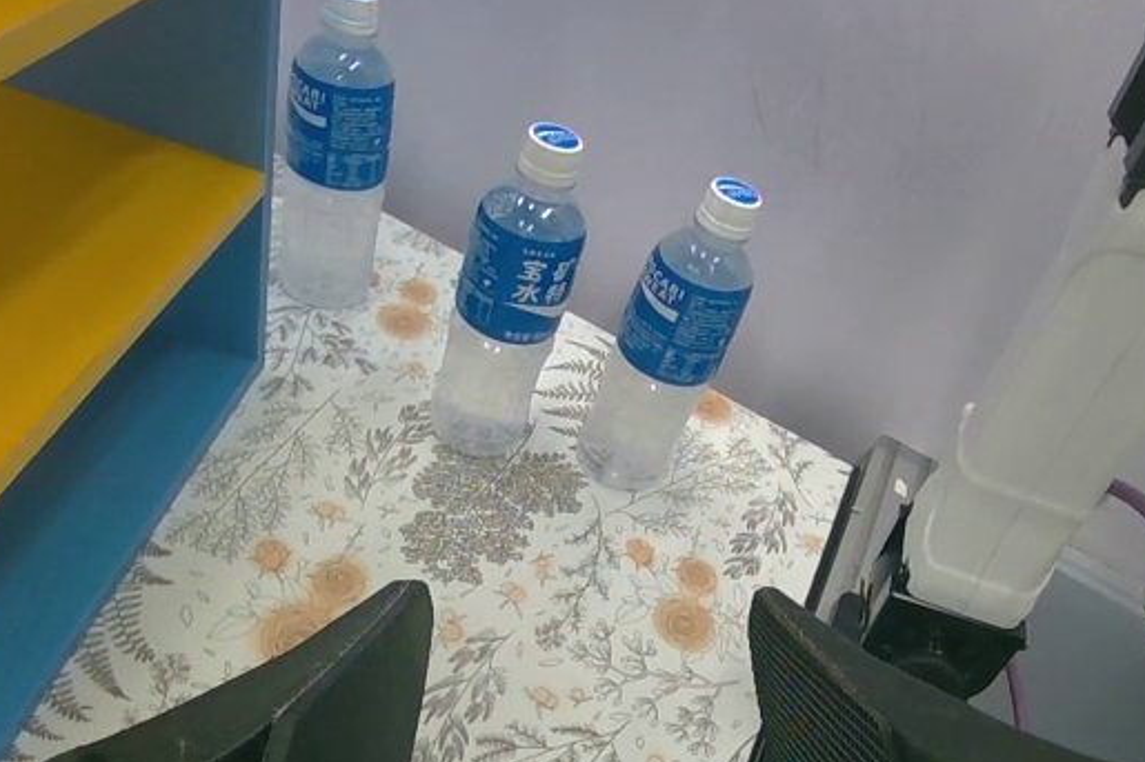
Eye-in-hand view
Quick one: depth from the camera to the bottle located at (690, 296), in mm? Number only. 482
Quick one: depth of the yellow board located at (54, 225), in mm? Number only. 384
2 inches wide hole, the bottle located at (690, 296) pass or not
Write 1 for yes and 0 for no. 0
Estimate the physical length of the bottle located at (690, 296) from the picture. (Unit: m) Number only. 0.21
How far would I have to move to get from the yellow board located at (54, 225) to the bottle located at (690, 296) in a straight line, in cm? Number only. 31
